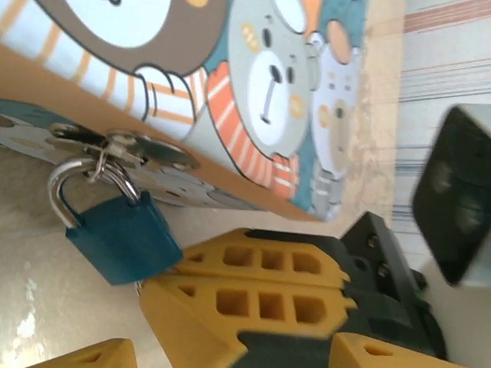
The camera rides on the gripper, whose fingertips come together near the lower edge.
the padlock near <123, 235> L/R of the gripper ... Left.
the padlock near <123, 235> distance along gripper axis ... 1.7 centimetres.
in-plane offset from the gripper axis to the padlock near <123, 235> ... 3.0 centimetres to the left, then 2.6 centimetres up.
